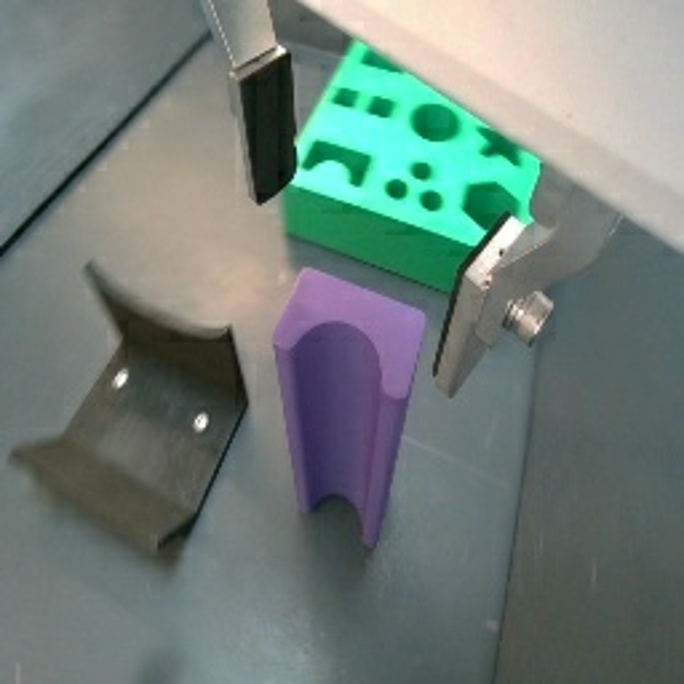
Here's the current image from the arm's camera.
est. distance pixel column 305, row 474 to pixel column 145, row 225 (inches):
11.3
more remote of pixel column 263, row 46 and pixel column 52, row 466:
pixel column 52, row 466
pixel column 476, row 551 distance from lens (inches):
11.0
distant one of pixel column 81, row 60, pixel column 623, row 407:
pixel column 81, row 60
